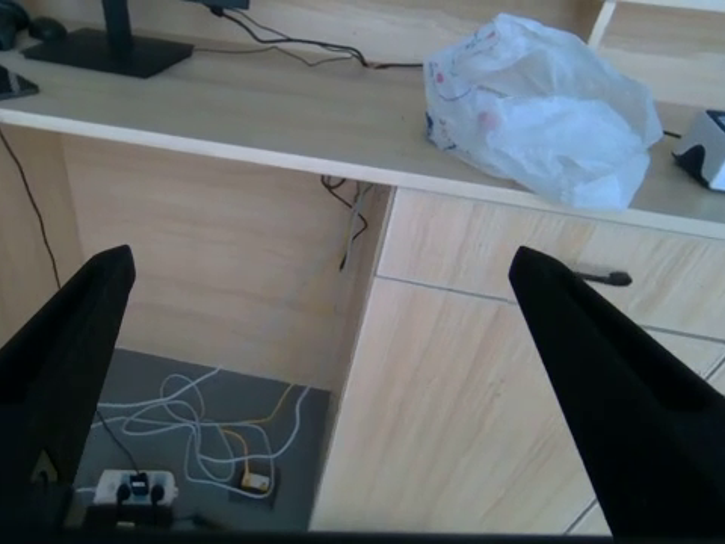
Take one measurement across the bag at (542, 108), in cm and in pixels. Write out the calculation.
True span ≈ 24.7 cm
Endpoints: (427, 60), (648, 154)
Apparent span = √((648 - 427)² + (154 - 60)²) = 240 px
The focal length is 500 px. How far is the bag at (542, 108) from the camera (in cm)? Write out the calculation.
Distance from the camera = focal length · true span / apparent span = 500 · 24.7 / 240 = 51.5 cm
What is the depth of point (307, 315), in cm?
130.1
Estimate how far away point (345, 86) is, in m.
0.79
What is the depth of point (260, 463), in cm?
127.0
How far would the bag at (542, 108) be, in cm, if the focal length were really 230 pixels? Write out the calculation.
Distance from the camera = focal length · true span / apparent span = 230 · 24.7 / 240 = 23.7 cm
